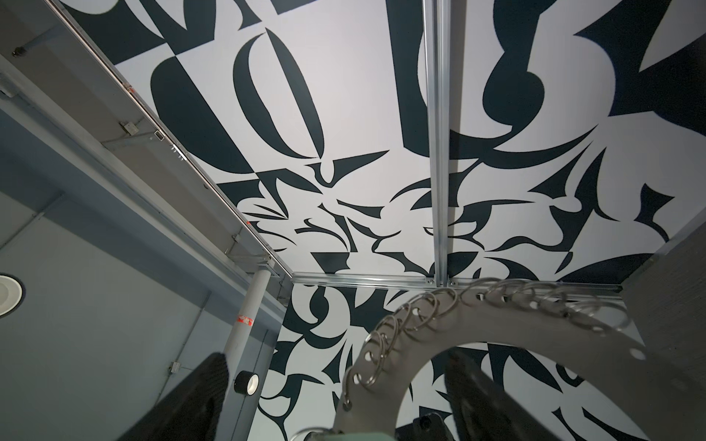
Need the camera-distance difference: the spot at (459, 97) minus the spot at (416, 302). Measure in centimeters. Answer in a sentence.

From the viewpoint, the spot at (459, 97) is farther than the spot at (416, 302) by approximately 25.7 cm.

From this vantage point, how far off is the spot at (299, 95) (centimeters)? Answer in a sentence.

The distance between the camera and the spot at (299, 95) comes out to 41.9 cm.

Find the distance between the spot at (598, 297) and the camera. Measure in centimeters. Answer in a sentence.

The spot at (598, 297) is at a depth of 63.4 cm.

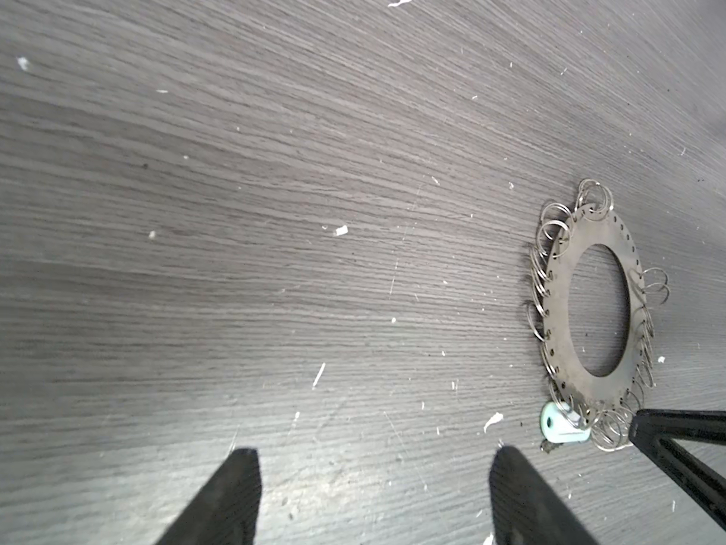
Need the camera-distance difference: the spot at (544, 299) minus the spot at (166, 63). Measure in centimeters. Answer in a sentence.

From the viewpoint, the spot at (544, 299) is farther than the spot at (166, 63) by approximately 11.0 cm.

From this vantage point, how far off is the spot at (574, 535) (centimeters)? Answer in a sentence.

The distance between the camera and the spot at (574, 535) comes out to 6.9 cm.

Find the distance between the spot at (580, 287) and the camera. Measure in centimeters. Answer in a sentence.

The spot at (580, 287) is at a depth of 27.4 cm.

